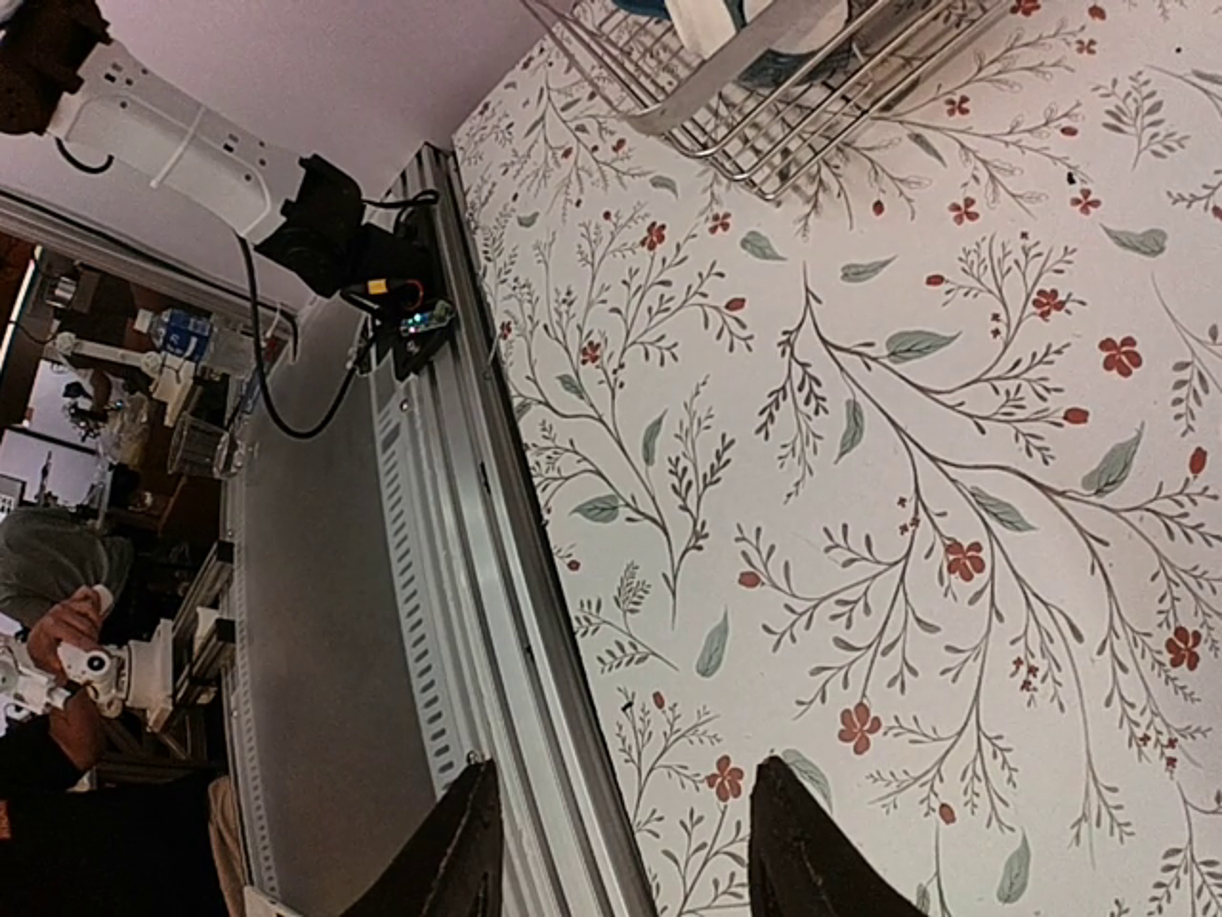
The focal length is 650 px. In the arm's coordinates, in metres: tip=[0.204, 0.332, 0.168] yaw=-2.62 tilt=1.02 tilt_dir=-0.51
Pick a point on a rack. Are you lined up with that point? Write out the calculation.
Rack: pixel (680, 86)
Going straight down, the gripper lands at: (906, 718)
Offset right in the picture: about -0.003 m
Offset up in the picture: about 0.210 m
Picture right, in the arm's axes = (cos(yaw), sin(yaw)) = (cos(-2.62), sin(-2.62)) = (-0.867, -0.498)
Picture up, in the arm's axes = (-sin(yaw), cos(yaw)) = (0.498, -0.867)
Move = offset right * picture right + offset up * picture up = -0.003 * (-0.867, -0.498) + 0.210 * (0.498, -0.867) = (0.107, -0.181) m
Target = tip + move = (0.204, 0.332) + (0.107, -0.181) = (0.311, 0.151) m
Distance to move = sqrt(0.107^2 + (-0.181)^2) = 0.210 m
Lined up (within 0.02 m)? 0.210 >= 0.02, so no
